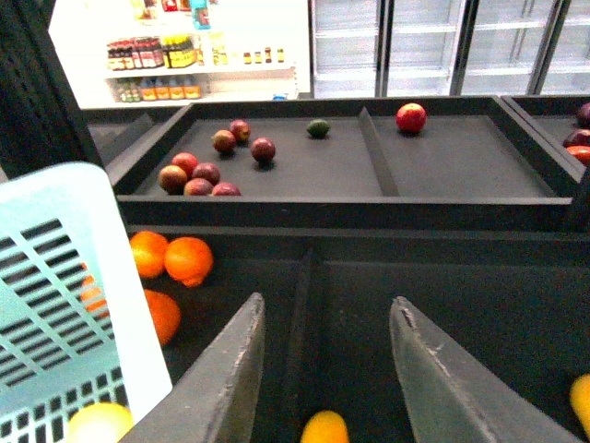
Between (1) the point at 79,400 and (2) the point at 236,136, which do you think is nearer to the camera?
(1) the point at 79,400

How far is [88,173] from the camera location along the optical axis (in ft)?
0.886

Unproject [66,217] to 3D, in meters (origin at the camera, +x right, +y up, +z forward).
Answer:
(-0.170, 0.006, 0.271)

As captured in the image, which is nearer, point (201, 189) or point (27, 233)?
point (27, 233)

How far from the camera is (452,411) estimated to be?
6.2 cm

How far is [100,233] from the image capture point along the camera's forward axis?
0.777 ft

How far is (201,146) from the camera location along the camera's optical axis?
1212 millimetres

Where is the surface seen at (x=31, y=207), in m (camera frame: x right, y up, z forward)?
(-0.188, 0.013, 0.259)

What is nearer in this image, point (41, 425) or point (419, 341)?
point (419, 341)

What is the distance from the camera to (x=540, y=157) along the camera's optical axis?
951mm

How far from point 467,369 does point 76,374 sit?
396 millimetres

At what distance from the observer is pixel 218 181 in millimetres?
1024

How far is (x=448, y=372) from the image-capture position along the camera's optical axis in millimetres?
71

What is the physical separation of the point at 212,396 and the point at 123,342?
136 millimetres

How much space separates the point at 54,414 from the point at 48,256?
162 millimetres

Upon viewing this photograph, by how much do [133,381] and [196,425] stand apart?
125mm

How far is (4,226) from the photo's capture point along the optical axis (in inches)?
10.14
